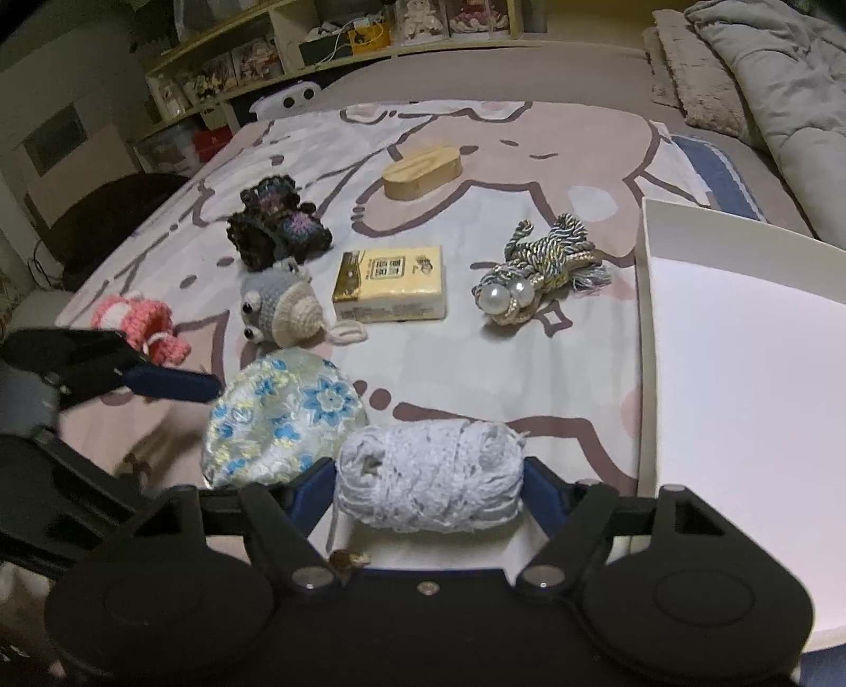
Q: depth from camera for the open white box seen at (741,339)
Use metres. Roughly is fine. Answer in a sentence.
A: The open white box seen at (741,339) has a depth from the camera of 0.20 m.
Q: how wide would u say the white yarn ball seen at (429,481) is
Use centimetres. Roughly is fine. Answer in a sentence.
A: In reality, the white yarn ball seen at (429,481) is 4 cm wide.
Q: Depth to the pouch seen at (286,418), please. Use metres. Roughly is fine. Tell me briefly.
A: The pouch seen at (286,418) sits 0.19 m from the camera.
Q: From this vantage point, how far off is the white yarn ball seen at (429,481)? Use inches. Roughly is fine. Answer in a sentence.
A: The camera is separated from the white yarn ball seen at (429,481) by 5 in.
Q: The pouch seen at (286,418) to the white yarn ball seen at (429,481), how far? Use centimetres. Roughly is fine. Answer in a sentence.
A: The pouch seen at (286,418) and the white yarn ball seen at (429,481) sit about 10 cm from each other.
